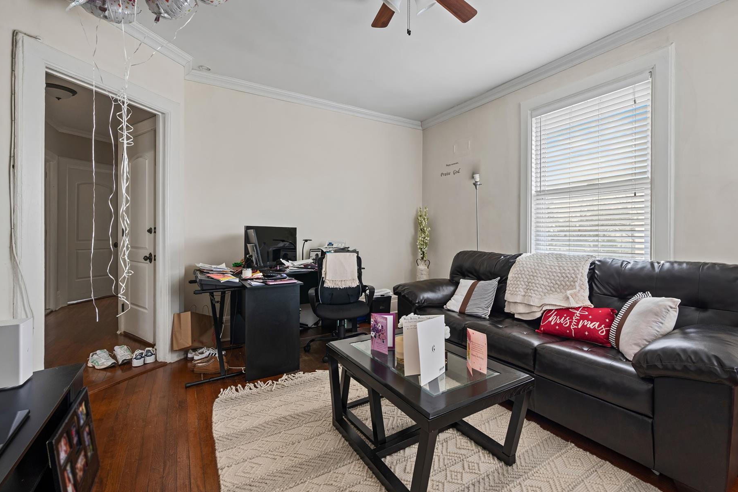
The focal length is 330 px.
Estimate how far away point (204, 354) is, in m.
2.810
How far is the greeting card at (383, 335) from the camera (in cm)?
174.8
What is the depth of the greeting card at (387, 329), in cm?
178.5
